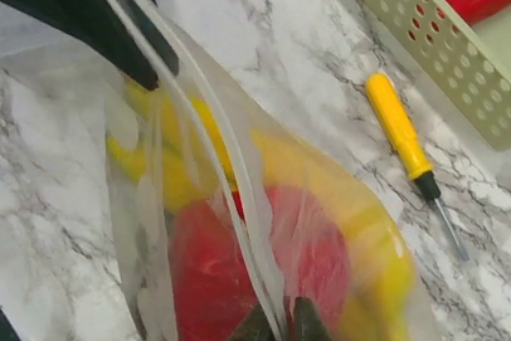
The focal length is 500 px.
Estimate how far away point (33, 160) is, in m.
0.359
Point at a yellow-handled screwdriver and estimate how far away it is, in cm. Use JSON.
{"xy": [398, 127], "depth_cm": 34.5}
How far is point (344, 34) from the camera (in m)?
0.372
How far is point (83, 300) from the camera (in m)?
0.345
